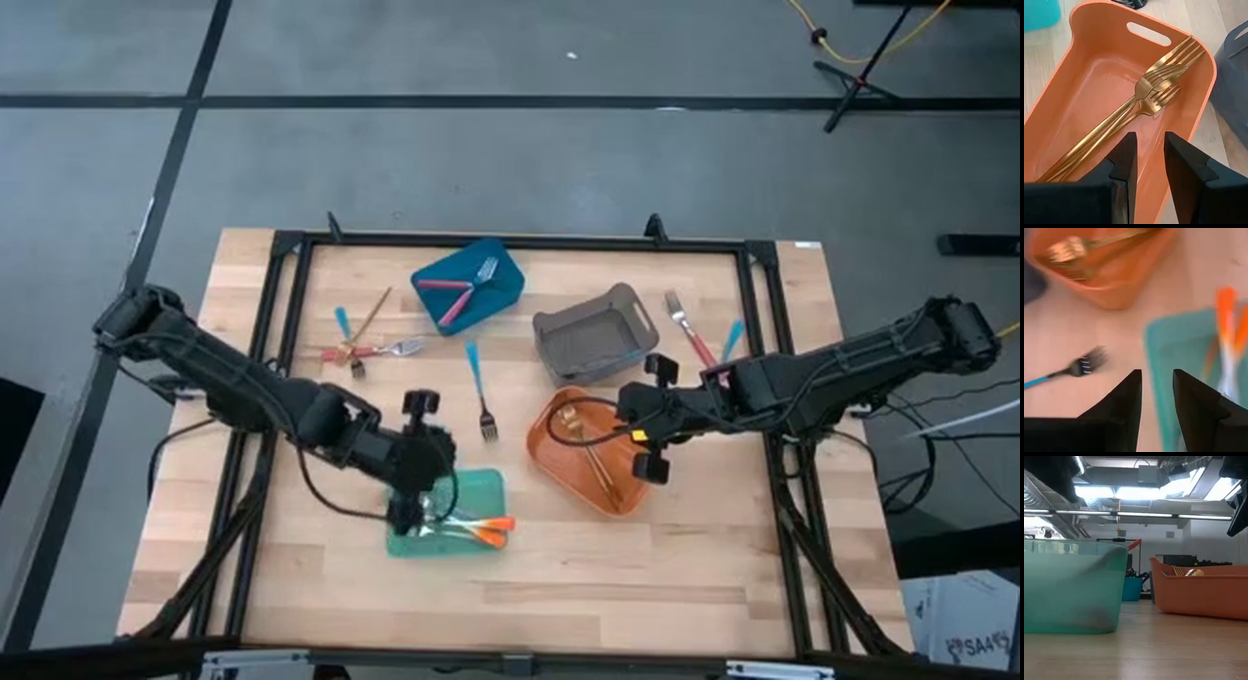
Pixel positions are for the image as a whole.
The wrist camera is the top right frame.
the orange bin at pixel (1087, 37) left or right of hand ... left
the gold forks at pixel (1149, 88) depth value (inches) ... 7.5
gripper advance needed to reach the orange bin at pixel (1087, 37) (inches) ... 5.4
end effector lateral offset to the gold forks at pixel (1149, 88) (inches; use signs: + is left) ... -0.3
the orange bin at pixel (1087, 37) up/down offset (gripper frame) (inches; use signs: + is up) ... 2.1
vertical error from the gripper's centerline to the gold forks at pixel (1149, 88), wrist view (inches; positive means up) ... 0.4
